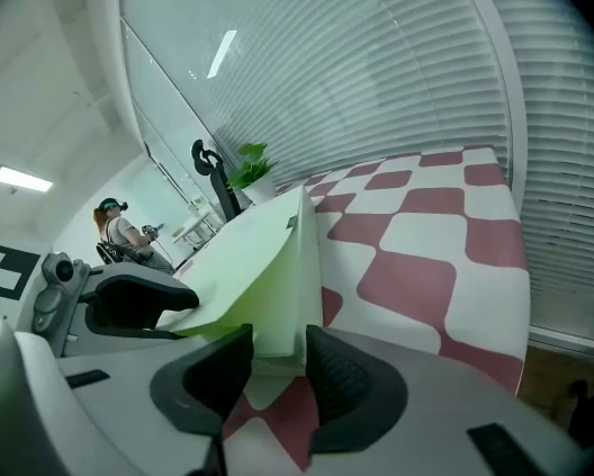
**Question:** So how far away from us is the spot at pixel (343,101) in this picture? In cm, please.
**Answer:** ~36.8cm

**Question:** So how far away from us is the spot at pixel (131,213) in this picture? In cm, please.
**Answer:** ~248.1cm

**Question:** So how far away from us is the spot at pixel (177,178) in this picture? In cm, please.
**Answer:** ~223.4cm

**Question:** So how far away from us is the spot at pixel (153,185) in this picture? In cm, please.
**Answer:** ~267.6cm

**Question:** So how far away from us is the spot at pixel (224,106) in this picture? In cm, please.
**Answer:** ~59.4cm

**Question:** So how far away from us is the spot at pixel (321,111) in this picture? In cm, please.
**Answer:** ~42.3cm

